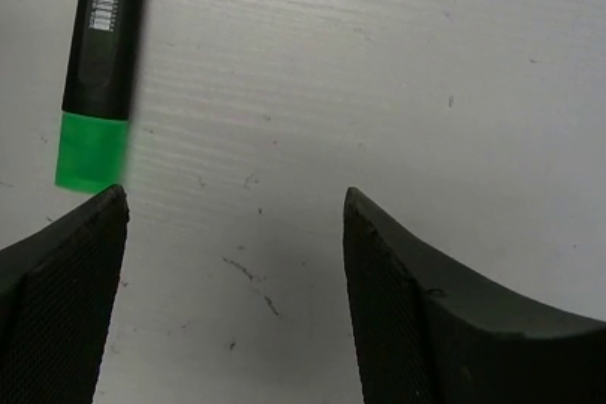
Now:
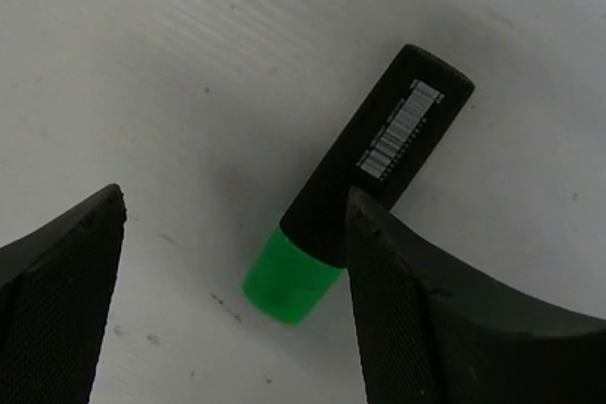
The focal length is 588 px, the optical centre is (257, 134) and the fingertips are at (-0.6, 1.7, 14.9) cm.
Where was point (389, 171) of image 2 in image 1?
[114, 21]
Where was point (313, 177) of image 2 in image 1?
[69, 55]
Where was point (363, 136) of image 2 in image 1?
[86, 3]
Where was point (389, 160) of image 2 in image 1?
[110, 13]
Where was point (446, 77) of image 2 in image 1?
out of view
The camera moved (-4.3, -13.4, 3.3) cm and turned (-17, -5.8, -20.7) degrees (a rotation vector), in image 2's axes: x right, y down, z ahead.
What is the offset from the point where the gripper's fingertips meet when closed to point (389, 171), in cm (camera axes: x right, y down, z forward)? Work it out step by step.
Same point in image 1: (114, 21)
Lens distortion: small
With the camera's turn undone = (114, 21) rotated by (17, 5.8, 20.7) degrees = (249, -209)
Parallax in y = -209 - 171 = -380 px
Pixels from centre = -209 - 134 = -343 px
Depth = (focal length * move down - pixels from centre * move ahead) / parallax = (588 * (-13.4) - (-343) * 3.3) / (-380) = (-7879.2 - (-1131.9)) / (-380) = -6747.3 / (-380) = 17.8 cm
Right of the camera = (x - centre x) * depth / focal length = (389 - 257) * 17.8 / 588 = 4.0 cm
Down from the camera = (y - centre y) * depth / focal length = (171 - 134) * 17.8 / 588 = 1.1 cm
Offset = (right, down, depth) - fingertips = (4.0, 1.1, 17.8) - (-0.6, 1.7, 14.9) = (4.6, -0.6, 2.9) cm
Is that point where the fingertips would close? no
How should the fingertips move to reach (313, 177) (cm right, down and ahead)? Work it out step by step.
Same point in image 1: (69, 55)
Lens distortion: small
With the camera's turn undone = (69, 55) rotated by (17, 5.8, 20.7) degrees = (192, -186)
Parallax in y = -186 - 177 = -363 px
Pixels from centre = -186 - 134 = -320 px
Depth = (focal length * move down - pixels from centre * move ahead) / parallax = (588 * (-13.4) - (-320) * 3.3) / (-363) = (-7879.2 - (-1056)) / (-363) = -6823.2 / (-363) = 18.8 cm
Right of the camera = (x - centre x) * depth / focal length = (313 - 257) * 18.8 / 588 = 1.8 cm
Down from the camera = (y - centre y) * depth / focal length = (177 - 134) * 18.8 / 588 = 1.4 cm
Offset = (right, down, depth) - fingertips = (1.8, 1.4, 18.8) - (-0.6, 1.7, 14.9) = (2.4, -0.3, 3.9) cm
Is that point where the fingertips would close? no
